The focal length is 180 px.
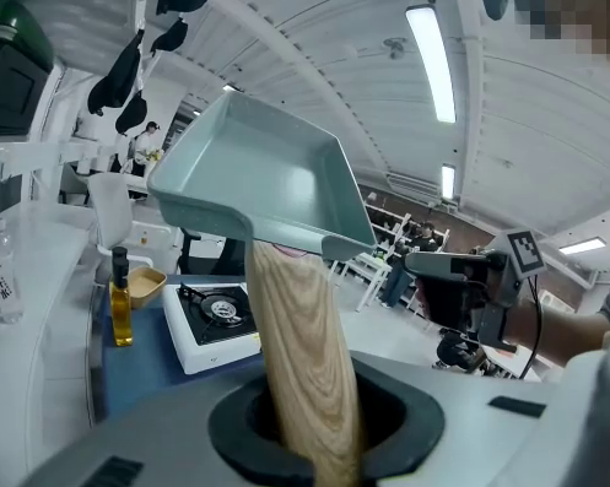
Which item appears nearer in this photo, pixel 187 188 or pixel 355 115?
pixel 187 188

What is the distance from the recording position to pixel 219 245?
290.3cm

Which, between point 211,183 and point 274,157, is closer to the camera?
point 211,183

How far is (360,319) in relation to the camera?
2.44 metres

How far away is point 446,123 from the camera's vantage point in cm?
182.7

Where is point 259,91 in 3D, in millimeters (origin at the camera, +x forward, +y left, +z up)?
(3075, 918, 3007)

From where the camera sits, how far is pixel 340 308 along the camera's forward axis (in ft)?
8.42

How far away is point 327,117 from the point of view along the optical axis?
10.448 ft

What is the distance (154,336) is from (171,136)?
6356mm

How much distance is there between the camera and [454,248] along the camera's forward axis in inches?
140.79

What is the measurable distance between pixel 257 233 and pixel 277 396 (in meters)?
0.08

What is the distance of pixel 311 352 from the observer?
70mm

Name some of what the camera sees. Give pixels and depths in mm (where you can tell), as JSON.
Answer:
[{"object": "stove", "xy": [209, 319], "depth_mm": 414}, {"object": "handle", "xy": [307, 356], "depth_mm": 68}, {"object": "oil bottle", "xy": [122, 302]}, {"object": "pan", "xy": [264, 178], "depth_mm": 181}]

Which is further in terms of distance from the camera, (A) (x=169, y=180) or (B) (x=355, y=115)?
(B) (x=355, y=115)

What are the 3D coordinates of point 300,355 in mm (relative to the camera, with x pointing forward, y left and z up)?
(68, 2, -46)

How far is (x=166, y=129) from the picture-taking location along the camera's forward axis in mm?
3593

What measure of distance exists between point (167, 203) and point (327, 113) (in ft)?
12.58

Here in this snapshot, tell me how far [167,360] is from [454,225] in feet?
16.88
